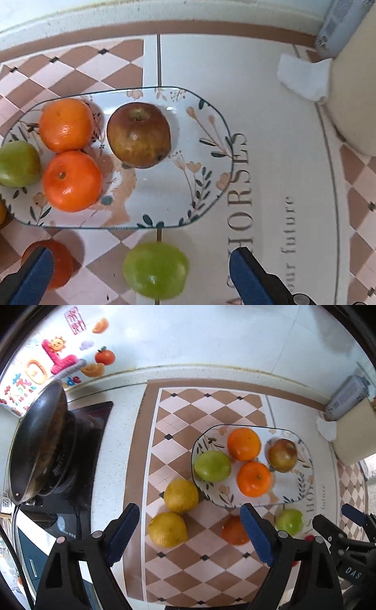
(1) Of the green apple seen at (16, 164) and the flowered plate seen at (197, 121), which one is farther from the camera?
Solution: The flowered plate
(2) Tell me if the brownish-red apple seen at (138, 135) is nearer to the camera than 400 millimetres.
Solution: Yes
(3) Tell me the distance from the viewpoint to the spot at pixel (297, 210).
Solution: Around 262 millimetres
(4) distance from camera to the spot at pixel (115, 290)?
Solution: Around 218 millimetres
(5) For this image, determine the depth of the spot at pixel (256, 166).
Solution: Around 278 millimetres
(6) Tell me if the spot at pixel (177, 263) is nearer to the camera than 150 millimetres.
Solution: No
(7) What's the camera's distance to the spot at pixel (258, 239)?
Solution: Around 248 millimetres
